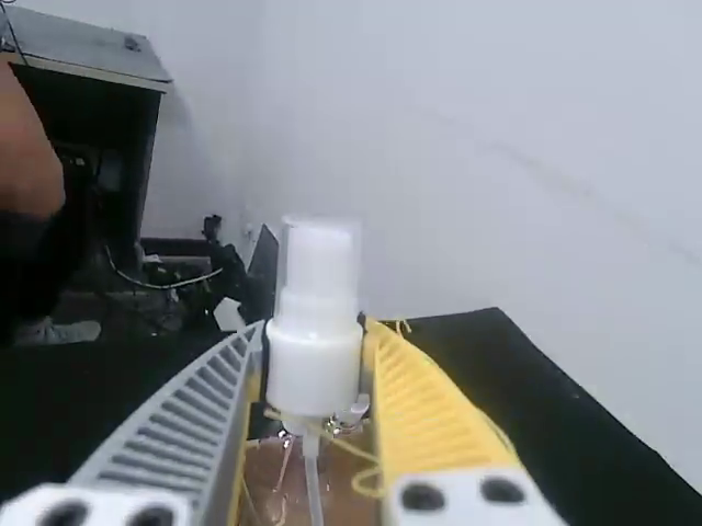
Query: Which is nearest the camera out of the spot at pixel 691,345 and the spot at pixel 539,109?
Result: spot at pixel 691,345
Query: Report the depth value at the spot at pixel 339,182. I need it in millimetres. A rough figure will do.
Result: 1191
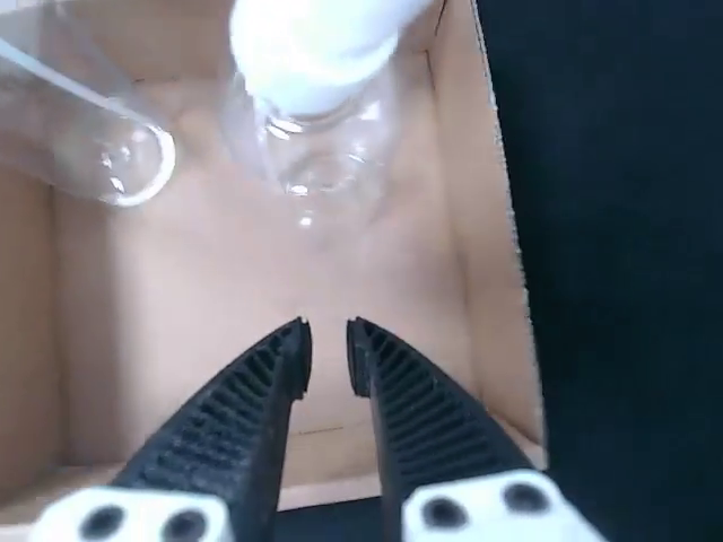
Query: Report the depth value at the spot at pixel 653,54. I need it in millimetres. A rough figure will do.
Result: 202
